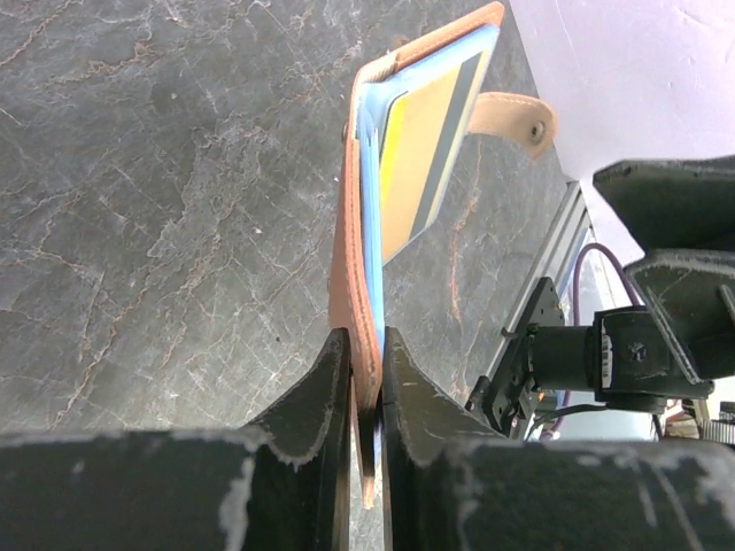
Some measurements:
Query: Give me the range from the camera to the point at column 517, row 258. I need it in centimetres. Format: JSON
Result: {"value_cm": 50.9}
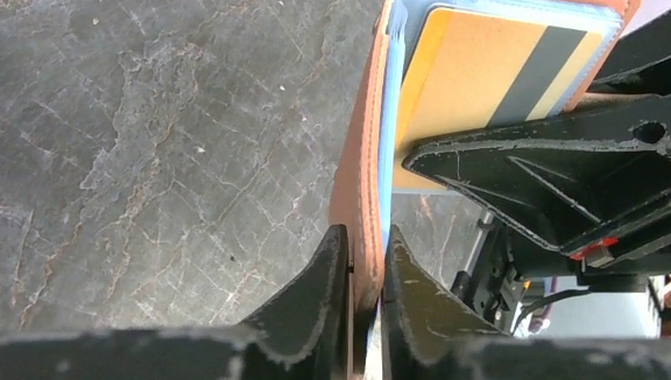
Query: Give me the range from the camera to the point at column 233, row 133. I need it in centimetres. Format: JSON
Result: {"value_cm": 28.0}
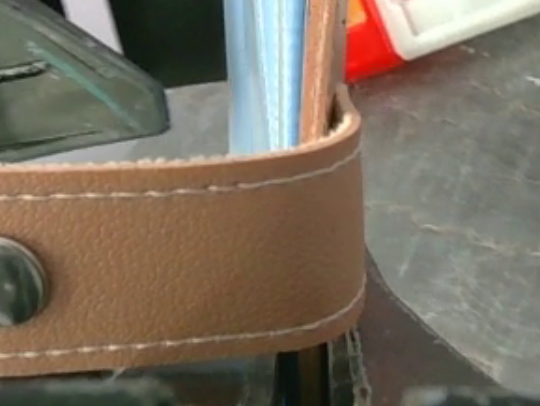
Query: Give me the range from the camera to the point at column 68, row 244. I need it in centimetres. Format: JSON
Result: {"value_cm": 7.3}
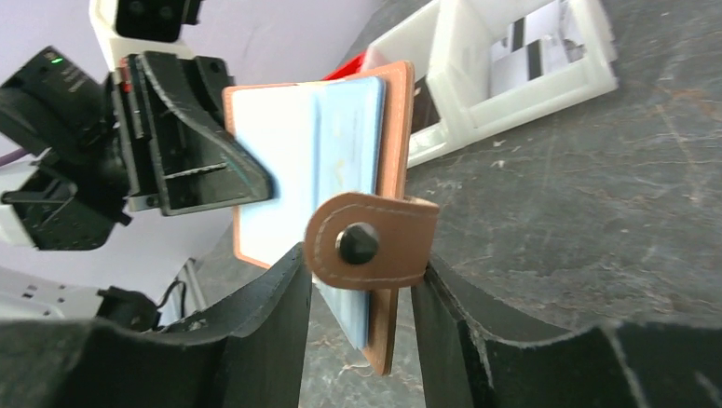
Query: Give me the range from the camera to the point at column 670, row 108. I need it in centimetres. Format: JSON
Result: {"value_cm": 26.3}
